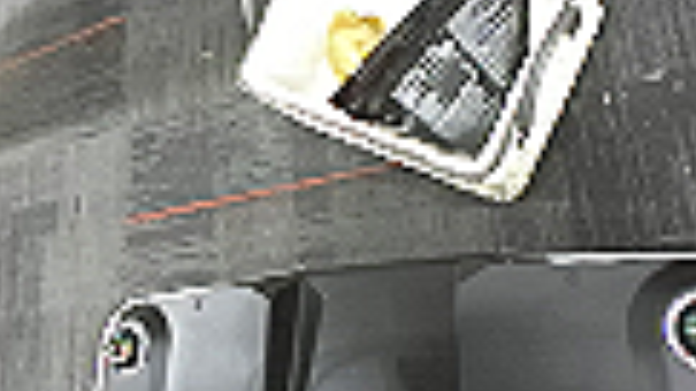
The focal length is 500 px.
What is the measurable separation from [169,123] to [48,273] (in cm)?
41.2

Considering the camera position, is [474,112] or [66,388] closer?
[474,112]

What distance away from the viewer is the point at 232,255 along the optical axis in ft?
2.83

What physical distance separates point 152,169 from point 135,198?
66mm

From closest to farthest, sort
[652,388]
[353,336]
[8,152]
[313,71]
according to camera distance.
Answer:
1. [652,388]
2. [353,336]
3. [313,71]
4. [8,152]

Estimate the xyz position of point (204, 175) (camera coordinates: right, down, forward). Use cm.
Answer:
(-25.6, -3.6, 91.8)

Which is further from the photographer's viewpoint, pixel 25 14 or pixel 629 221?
pixel 25 14

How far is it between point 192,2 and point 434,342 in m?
0.84

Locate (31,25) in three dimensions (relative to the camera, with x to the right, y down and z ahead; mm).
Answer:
(-759, -409, 1243)

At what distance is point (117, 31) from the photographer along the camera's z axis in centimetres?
109.3

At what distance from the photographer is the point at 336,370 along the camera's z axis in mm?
498

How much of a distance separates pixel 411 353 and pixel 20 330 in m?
0.96

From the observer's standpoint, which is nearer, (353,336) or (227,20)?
(353,336)

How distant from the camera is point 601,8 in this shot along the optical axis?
2.116 feet

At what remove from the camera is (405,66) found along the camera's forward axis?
488 mm

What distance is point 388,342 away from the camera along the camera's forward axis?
0.48 m

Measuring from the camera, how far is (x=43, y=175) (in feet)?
3.69

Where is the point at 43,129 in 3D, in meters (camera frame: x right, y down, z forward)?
(-0.676, -0.148, 1.153)

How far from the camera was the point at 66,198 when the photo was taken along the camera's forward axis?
3.538ft

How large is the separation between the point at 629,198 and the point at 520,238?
14.1cm

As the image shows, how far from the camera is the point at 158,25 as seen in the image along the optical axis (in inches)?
40.84

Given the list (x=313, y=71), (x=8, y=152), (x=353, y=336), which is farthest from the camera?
(x=8, y=152)

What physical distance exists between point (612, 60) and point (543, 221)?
22.8 cm
